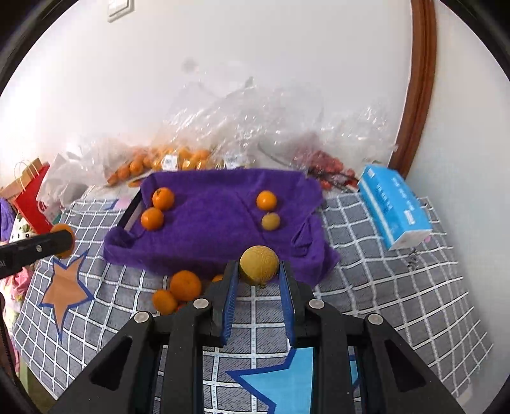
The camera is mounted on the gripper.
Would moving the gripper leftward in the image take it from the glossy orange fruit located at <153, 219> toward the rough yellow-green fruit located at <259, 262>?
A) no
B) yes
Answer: A)
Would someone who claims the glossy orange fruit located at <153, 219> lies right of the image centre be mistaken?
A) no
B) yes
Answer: B)
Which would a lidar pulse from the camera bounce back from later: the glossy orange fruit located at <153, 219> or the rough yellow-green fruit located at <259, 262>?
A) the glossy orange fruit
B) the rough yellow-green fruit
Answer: A)
